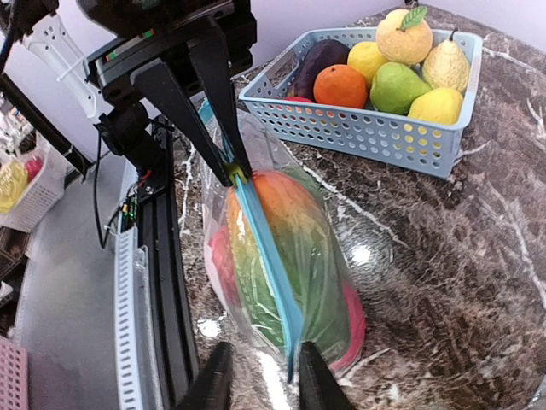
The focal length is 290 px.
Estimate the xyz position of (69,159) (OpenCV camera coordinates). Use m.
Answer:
(-0.518, -0.123, 0.651)

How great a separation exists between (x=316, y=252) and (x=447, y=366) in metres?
0.164

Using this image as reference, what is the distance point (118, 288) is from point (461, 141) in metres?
0.505

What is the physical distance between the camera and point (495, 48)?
14.11 inches

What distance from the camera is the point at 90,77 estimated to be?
0.425 ft

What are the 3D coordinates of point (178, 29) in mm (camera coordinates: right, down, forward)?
(-45, -91, 128)

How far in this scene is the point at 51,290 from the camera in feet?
1.496

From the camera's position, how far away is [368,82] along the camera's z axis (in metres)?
0.366

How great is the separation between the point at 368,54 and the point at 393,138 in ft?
0.531

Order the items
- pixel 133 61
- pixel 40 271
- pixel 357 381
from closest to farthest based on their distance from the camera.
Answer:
1. pixel 133 61
2. pixel 357 381
3. pixel 40 271

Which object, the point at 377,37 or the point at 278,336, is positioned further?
the point at 377,37

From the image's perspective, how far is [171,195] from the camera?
460 millimetres

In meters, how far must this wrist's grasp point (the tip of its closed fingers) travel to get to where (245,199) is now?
0.079

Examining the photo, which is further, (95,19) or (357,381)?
(357,381)

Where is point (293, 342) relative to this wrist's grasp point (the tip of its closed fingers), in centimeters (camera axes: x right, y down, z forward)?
(1.1, 0.5, 1.9)

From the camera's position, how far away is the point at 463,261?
0.732 ft

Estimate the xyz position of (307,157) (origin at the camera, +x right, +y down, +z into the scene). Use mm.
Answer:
(57, -64, 383)

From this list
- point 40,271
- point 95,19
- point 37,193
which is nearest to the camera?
point 95,19

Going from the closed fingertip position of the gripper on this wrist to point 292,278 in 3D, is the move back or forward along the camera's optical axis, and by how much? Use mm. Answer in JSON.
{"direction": "forward", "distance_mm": 43}

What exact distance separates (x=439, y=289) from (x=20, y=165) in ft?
2.970

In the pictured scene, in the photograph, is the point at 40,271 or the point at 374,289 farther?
the point at 40,271

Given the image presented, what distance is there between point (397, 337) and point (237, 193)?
0.183 meters

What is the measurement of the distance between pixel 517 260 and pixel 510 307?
0.046m

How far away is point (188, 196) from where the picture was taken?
1.433ft

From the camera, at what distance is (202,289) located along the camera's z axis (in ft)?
1.068

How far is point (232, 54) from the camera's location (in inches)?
6.81

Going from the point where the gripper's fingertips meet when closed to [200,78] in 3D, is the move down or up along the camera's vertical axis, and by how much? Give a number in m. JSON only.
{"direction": "up", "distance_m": 0.115}
